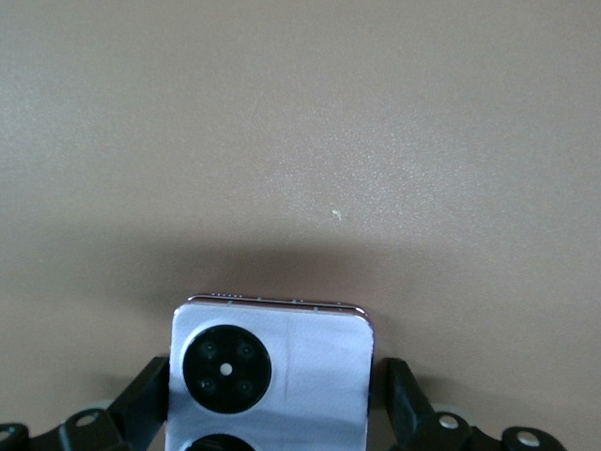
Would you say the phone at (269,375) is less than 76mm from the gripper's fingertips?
yes
